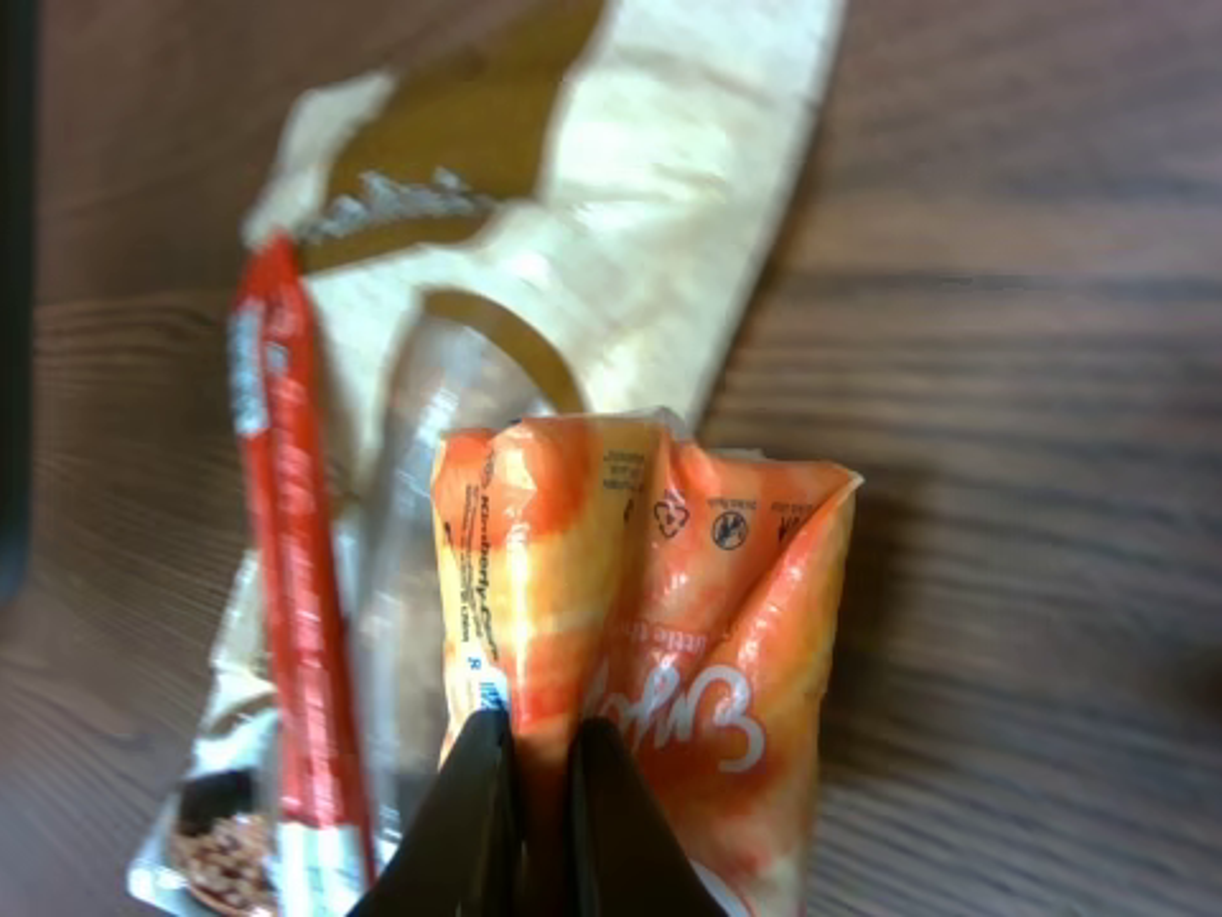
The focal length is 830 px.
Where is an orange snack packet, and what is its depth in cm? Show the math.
Position in the image: (645, 551)
Edges: (446, 631), (822, 683)
Apparent size = sqrt((822 - 446)**2 + (683 - 631)**2) = 380 px
Physical size ~ 4.8 cm
Depth = focal length * physical size / apparent size = 830 * 4.8 / 380 = 10.5 cm
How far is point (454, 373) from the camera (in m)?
0.143
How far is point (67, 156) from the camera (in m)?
0.351
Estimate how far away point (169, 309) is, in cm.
28.9
